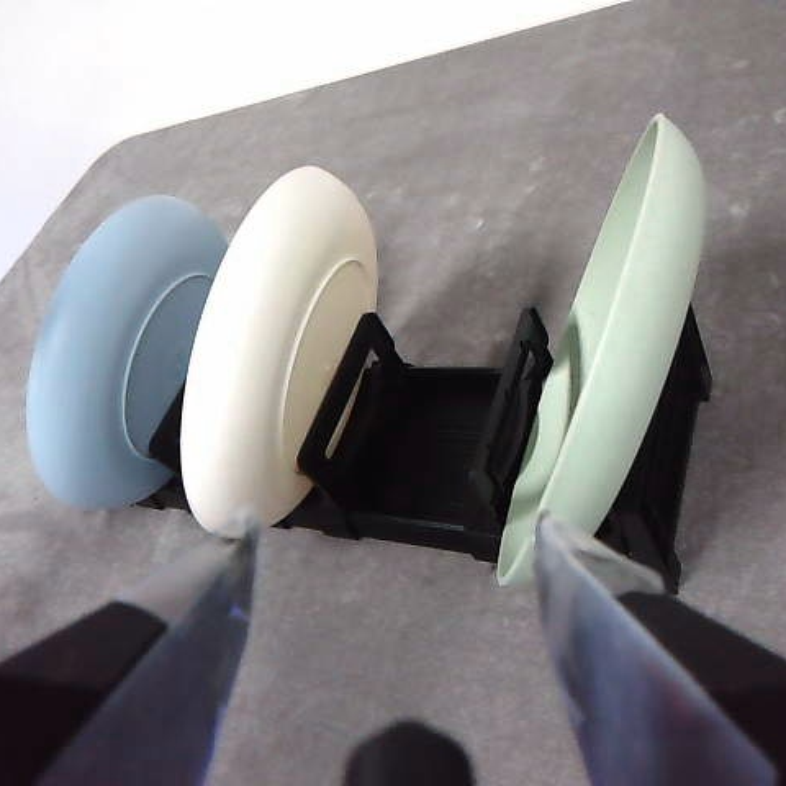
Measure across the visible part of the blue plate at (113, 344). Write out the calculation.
True size: about 18.1 cm
Edge pixels: (80, 507), (154, 198)
Apparent size = sqrt((154 - 80)^2 + (507 - 198)^2) = 318 px
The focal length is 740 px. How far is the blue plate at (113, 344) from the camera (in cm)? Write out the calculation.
Depth = focal length * true size / apparent size = 740 * 18.1 / 318 = 42.1 cm
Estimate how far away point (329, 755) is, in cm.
35.8
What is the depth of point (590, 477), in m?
0.229
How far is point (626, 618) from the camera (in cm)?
9.4
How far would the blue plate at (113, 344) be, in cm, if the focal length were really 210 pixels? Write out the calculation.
Depth = focal length * true size / apparent size = 210 * 18.1 / 318 = 12.0 cm
